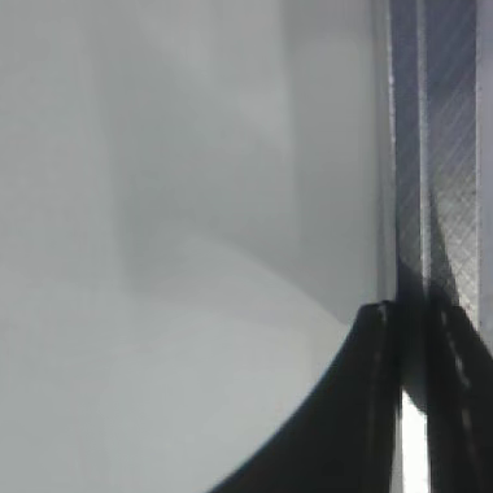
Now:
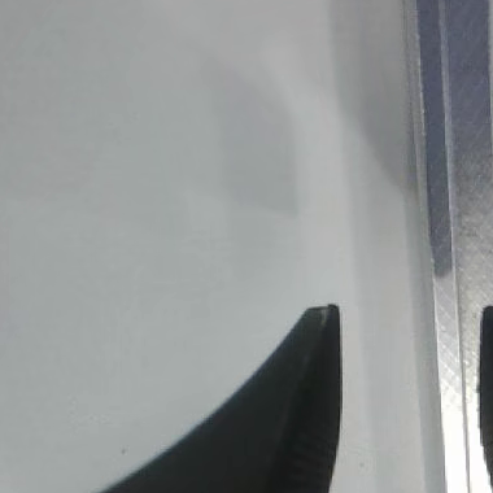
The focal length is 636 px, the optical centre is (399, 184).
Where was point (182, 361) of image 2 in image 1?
[90, 426]
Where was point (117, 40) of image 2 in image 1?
[0, 36]
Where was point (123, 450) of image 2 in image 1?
out of view
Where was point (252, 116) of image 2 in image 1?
[179, 136]
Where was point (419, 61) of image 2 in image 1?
[391, 76]
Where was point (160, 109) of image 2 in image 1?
[58, 125]
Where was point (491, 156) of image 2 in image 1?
[473, 193]
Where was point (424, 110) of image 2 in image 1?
[396, 136]
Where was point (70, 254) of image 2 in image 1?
out of view
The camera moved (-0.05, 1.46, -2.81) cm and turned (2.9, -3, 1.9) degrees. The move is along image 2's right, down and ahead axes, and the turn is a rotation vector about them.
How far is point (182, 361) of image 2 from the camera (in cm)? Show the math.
Match in image 1: (90, 426)
Lens distortion: small
Corrected for the turn = (90, 426) rotated by (-2.9, 3, -1.9) degrees = (133, 467)
Disparity in y = 467 - 361 = 106 px
Pixels from centre = 467 - 184 = 283 px
Depth = (focal length · move down - pixels from centre · move ahead) / disparity = (636 · 1.46 - 283 · (-2.81)) / 106 = (928.56 - (-795.23)) / 106 = 1723.79 / 106 = 16.3 cm
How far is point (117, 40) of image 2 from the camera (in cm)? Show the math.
Match in image 1: (0, 36)
Lens distortion: small
Corrected for the turn = (0, 36) rotated by (-2.9, 3, -1.9) degrees = (45, 86)
Disparity in x = 45 - 117 = -72 px
Pixels from centre = 45 - 399 = -354 px
Depth = (focal length · move right - pixels from centre · move ahead) / disparity = (636 · (-0.05) - (-354) · (-2.81)) / (-72) = (-31.8 - 994.74) / (-72) = -1026.54 / (-72) = 14.3 cm
